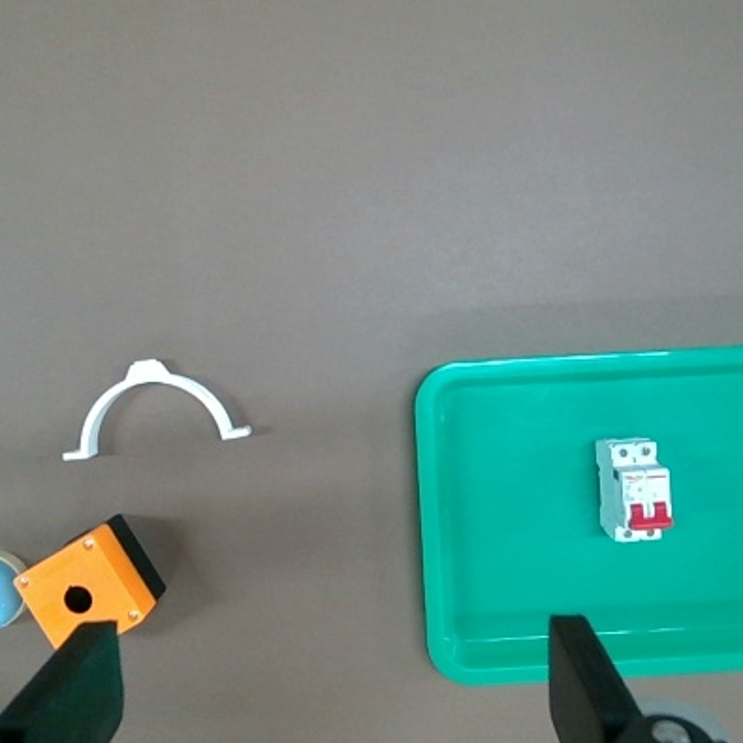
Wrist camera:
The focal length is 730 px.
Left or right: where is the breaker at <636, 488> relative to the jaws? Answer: Right
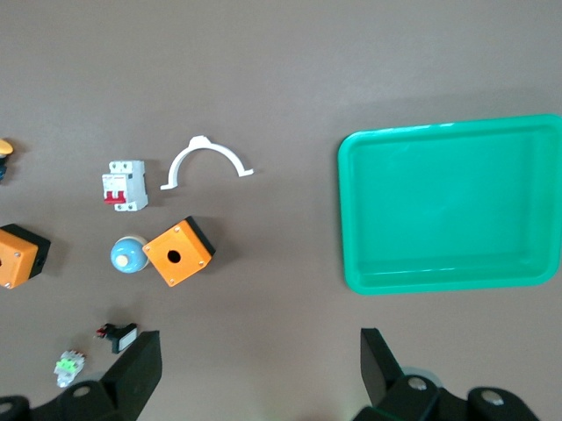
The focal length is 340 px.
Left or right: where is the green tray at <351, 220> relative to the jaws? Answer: Right
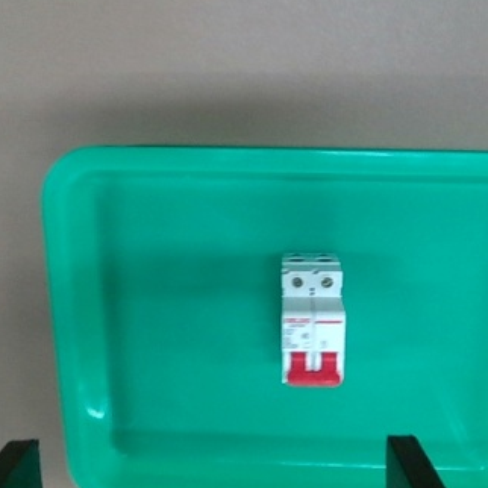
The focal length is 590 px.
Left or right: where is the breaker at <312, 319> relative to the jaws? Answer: Right
